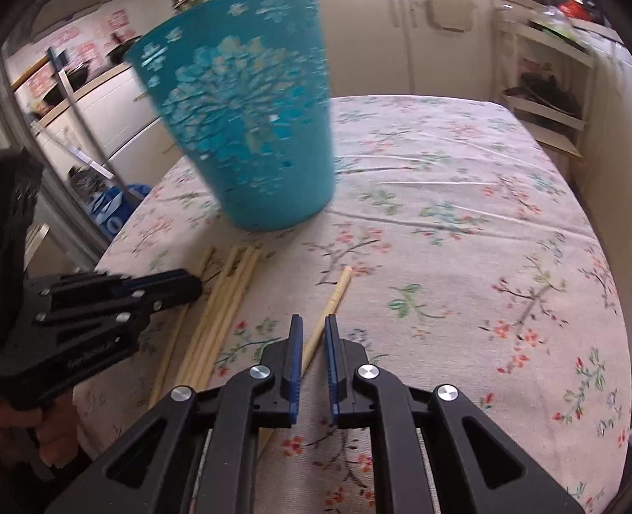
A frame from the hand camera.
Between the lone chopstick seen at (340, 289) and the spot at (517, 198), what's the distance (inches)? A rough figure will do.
Somewhere around 6 inches.
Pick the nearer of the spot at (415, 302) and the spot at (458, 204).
The spot at (415, 302), I think.
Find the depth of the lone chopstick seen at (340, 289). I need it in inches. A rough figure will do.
It's about 6 inches away.
